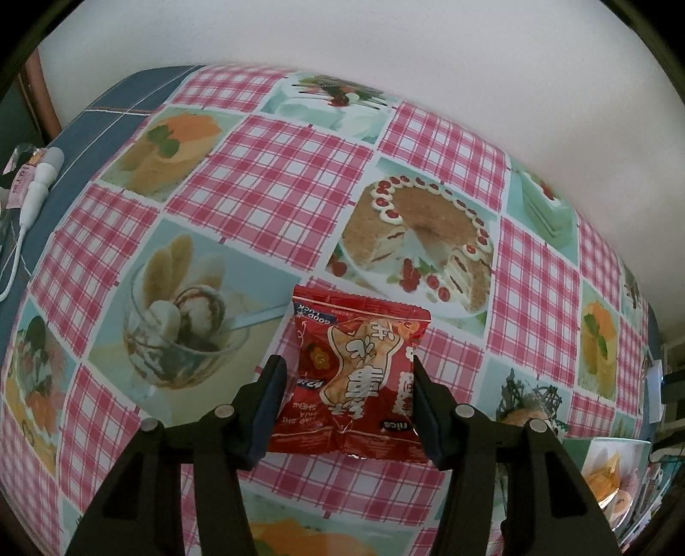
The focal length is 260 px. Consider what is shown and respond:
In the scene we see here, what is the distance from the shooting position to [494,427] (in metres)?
0.061

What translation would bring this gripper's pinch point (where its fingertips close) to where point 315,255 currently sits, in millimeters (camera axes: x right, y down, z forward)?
(-16, -58, 29)

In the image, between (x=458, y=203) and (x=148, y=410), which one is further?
(x=458, y=203)

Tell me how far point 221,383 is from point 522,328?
20.7 cm

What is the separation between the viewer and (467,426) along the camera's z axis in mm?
64

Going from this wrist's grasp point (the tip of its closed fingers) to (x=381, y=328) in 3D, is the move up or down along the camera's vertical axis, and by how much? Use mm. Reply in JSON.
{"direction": "up", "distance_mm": 19}

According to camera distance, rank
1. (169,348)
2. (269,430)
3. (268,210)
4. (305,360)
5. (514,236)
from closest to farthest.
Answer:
1. (269,430)
2. (305,360)
3. (169,348)
4. (268,210)
5. (514,236)

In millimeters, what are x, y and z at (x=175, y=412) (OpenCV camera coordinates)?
(-92, 66, 114)

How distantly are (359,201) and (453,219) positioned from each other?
0.074 metres

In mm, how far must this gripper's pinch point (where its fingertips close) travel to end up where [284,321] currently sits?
39

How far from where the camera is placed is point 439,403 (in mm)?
79

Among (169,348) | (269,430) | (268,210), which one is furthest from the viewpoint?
(268,210)

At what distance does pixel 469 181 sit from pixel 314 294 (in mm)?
179

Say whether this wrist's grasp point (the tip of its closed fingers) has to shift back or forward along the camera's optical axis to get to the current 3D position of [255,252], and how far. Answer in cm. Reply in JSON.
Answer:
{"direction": "forward", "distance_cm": 2.4}

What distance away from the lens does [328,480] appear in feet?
0.380

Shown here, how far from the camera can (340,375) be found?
0.101m

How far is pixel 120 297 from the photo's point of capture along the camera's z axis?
0.423 ft

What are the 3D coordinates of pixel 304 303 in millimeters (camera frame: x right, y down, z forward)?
(-17, 4, 123)

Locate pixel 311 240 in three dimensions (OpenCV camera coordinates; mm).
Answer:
(-19, -34, 163)

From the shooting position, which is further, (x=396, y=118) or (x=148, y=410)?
(x=396, y=118)

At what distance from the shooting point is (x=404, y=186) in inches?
7.41

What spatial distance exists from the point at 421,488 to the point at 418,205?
0.638 feet

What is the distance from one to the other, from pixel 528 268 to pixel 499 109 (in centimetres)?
19.0

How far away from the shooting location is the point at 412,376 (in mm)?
101

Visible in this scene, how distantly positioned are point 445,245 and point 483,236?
0.135 ft

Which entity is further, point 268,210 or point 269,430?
point 268,210

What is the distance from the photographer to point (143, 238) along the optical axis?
0.475 ft
